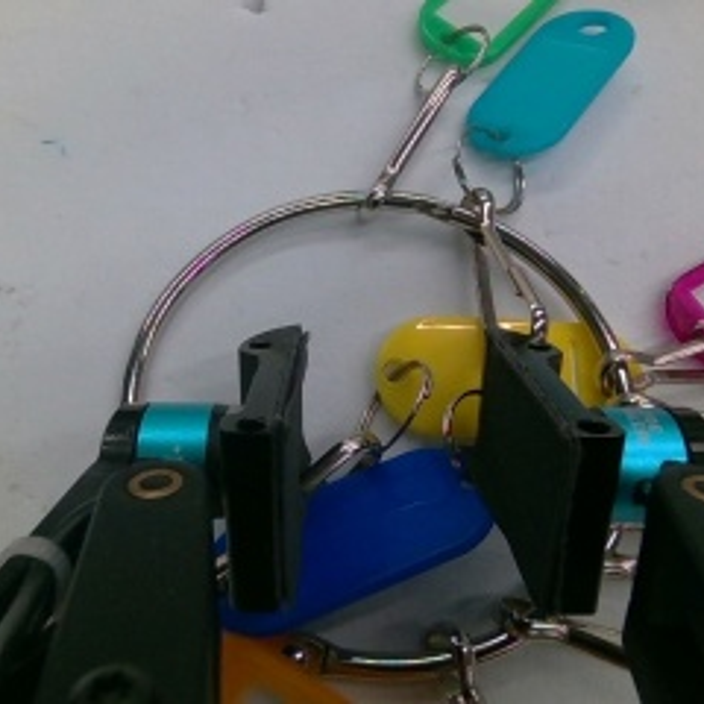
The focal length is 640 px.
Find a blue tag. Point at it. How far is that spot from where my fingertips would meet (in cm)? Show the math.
Where the fingertips would meet: at (386, 394), depth ~ 11.4 cm
Blue tag: at (397, 520), depth ~ 8.9 cm
Ahead = object depth - fingertip depth = 8.9 - 11.4 = -2.5 cm
Right of the fingertips ~ 0.0 cm
Down from the fingertips ~ 1.6 cm
Straight-line distance = sqrt(ahead**2 + right**2 + down**2) = sqrt((-2.5)**2 + 0.0**2 + 1.6**2) = 3.0 cm
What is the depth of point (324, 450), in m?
0.105
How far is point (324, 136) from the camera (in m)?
0.138
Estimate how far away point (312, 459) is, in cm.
10.5
